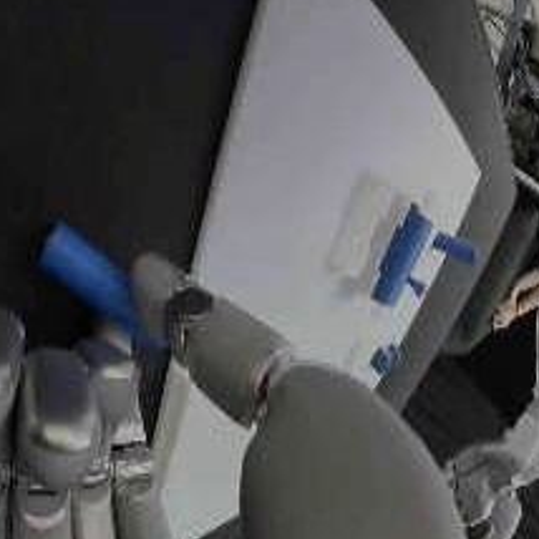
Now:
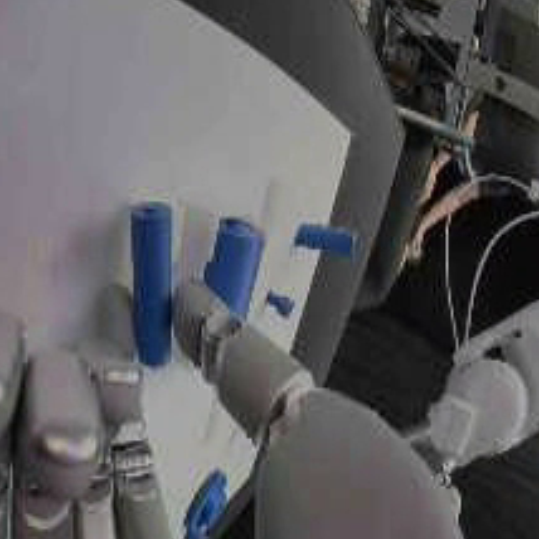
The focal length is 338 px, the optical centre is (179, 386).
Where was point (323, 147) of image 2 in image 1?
[457, 171]
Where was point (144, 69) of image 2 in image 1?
[396, 86]
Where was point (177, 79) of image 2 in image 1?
[407, 98]
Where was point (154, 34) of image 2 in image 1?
[404, 68]
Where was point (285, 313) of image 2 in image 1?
[419, 294]
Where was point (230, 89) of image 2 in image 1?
[426, 114]
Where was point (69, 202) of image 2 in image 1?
[352, 143]
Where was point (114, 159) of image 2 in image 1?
[373, 131]
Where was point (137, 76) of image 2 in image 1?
[393, 89]
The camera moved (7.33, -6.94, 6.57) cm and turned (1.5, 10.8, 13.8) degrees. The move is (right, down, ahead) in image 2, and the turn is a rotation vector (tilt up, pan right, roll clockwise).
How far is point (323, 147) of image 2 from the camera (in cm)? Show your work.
In image 1: (457, 171)
Lens distortion: too large to triangulate
Estimated depth ≈ 23.2 cm
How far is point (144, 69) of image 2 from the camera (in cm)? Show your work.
In image 1: (396, 86)
Lens distortion: too large to triangulate
Estimated depth ≈ 9.9 cm
